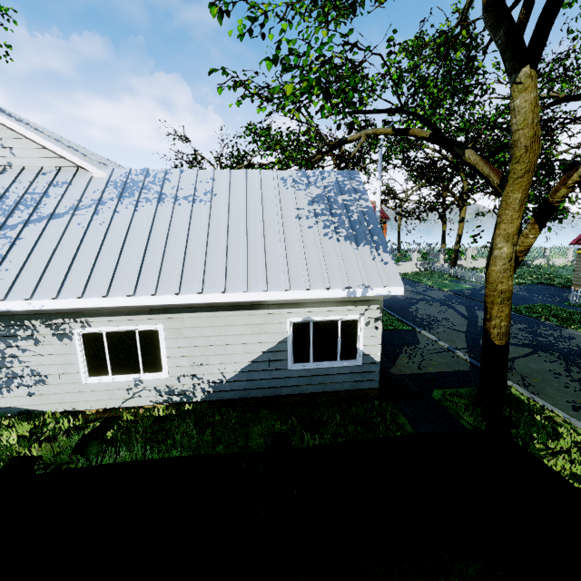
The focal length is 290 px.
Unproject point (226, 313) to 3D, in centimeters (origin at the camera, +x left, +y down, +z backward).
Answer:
(157, 57, -712)

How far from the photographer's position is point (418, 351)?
11.4 m

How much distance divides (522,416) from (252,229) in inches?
334

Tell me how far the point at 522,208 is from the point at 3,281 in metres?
11.3

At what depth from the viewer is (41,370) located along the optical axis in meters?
6.87

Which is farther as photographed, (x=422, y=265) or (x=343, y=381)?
(x=422, y=265)

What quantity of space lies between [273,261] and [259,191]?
277 centimetres

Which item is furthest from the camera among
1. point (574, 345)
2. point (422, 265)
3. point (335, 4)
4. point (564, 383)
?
point (422, 265)

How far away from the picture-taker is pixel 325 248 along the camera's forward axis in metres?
7.57

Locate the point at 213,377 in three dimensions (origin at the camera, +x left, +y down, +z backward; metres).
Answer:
(1.96, 2.21, -7.41)

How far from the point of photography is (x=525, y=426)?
6.88 metres

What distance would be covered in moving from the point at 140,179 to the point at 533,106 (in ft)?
32.0

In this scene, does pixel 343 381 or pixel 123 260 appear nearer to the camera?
pixel 123 260

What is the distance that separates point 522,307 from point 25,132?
23.8 m

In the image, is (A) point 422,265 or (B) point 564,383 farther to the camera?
(A) point 422,265

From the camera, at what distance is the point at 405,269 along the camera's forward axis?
32750 millimetres

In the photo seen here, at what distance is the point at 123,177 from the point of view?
8.61 m

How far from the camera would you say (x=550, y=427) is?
705 centimetres

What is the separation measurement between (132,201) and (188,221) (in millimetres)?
1833

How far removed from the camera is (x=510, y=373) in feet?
32.0

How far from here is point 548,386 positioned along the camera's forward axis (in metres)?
8.91

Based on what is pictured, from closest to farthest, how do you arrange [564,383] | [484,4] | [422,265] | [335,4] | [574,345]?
1. [335,4]
2. [484,4]
3. [564,383]
4. [574,345]
5. [422,265]

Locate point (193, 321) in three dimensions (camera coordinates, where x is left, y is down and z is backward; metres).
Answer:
(2.35, 0.76, -7.07)
